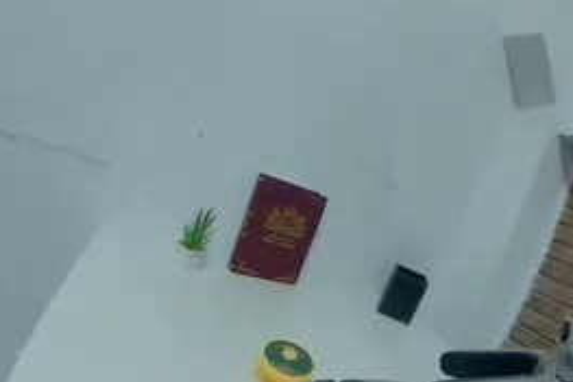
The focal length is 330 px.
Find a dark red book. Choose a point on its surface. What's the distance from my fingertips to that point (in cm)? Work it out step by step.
Where the fingertips would meet: at (354, 373), depth ≈ 11.0 cm
Dark red book: at (277, 225), depth ≈ 69.9 cm
Forward = object depth - fingertip depth = 69.9 - 11.0 = 58.9 cm
Right of the fingertips ≈ -12.3 cm
Down from the fingertips ≈ -4.6 cm
Distance = sqrt(forward^2 + right^2 + down^2) = sqrt(58.9^2 + (-12.3)^2 + (-4.6)^2) = 60.3 cm
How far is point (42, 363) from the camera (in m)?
0.26
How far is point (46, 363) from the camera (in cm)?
26.6
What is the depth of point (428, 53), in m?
0.77
